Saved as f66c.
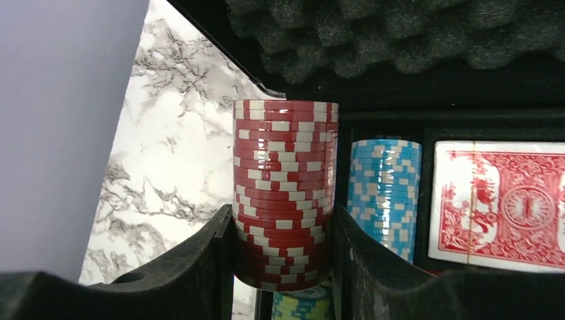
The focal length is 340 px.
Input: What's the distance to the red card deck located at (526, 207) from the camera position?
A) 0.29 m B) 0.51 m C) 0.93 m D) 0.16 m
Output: D
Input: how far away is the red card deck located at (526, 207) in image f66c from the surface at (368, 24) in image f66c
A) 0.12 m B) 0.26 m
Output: A
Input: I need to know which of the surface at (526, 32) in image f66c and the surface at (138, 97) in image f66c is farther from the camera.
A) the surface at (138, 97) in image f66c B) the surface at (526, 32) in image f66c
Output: A
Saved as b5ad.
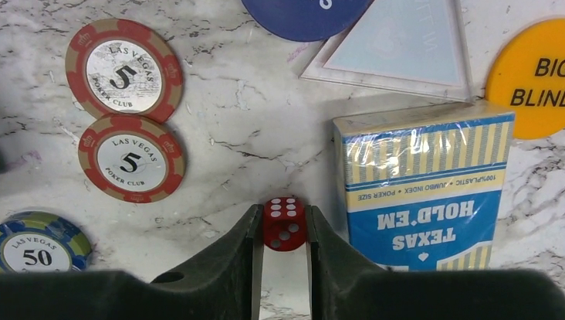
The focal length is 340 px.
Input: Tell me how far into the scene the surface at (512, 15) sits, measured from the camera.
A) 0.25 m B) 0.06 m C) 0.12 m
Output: C
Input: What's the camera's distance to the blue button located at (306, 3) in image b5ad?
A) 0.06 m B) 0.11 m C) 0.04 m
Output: B
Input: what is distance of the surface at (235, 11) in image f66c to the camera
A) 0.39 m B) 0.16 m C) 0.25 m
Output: B
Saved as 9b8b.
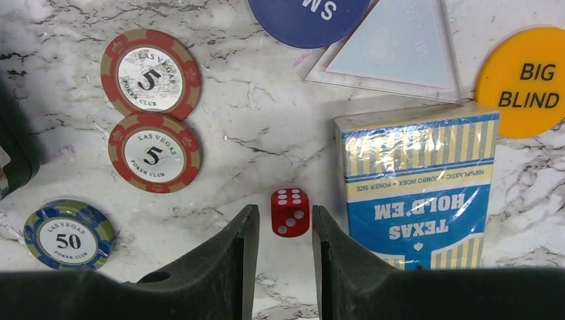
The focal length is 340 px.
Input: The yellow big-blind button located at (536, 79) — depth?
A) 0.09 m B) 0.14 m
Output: B
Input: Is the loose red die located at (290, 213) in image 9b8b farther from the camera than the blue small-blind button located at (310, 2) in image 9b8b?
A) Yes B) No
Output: A
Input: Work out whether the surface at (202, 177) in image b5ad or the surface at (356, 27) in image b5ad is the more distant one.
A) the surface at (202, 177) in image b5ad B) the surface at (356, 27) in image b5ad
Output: A
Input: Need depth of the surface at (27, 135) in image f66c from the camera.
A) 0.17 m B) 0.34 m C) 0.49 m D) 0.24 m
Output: B
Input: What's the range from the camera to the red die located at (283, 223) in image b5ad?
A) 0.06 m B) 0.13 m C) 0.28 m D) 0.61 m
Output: B
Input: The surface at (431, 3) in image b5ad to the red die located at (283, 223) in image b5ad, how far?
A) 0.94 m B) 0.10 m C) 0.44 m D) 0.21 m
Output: B
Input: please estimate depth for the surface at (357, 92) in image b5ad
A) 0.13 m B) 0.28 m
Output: A
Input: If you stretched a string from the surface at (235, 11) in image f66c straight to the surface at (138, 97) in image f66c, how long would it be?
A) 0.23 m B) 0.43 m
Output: A
